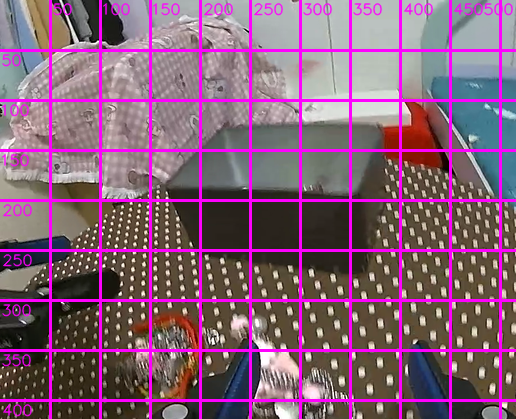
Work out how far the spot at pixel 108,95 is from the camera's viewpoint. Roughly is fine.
approx. 76 centimeters

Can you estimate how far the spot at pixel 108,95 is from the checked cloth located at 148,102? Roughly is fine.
approx. 10 centimeters

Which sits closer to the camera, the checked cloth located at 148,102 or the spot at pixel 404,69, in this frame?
the checked cloth located at 148,102

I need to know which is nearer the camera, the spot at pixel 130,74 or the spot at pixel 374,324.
the spot at pixel 374,324

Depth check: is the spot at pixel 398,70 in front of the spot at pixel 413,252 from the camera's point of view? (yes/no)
no

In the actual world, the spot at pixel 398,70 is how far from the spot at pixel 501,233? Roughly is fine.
approx. 131 centimeters

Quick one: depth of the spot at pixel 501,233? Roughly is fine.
approx. 22 centimeters

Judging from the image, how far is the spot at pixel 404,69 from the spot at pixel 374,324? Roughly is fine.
approx. 140 centimeters

